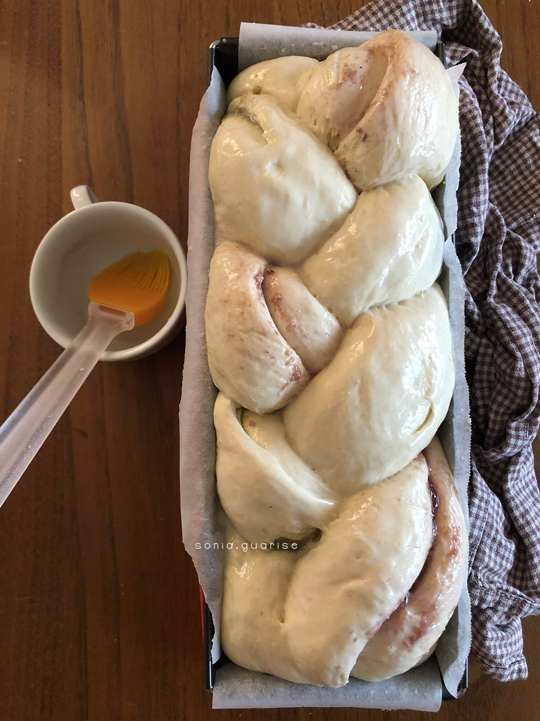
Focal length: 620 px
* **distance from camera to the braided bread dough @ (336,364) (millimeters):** 245
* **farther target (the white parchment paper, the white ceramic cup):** white ceramic cup
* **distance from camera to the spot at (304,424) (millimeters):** 250
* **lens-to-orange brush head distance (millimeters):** 309
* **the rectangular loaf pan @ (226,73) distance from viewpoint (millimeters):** 302
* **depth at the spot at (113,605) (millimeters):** 319
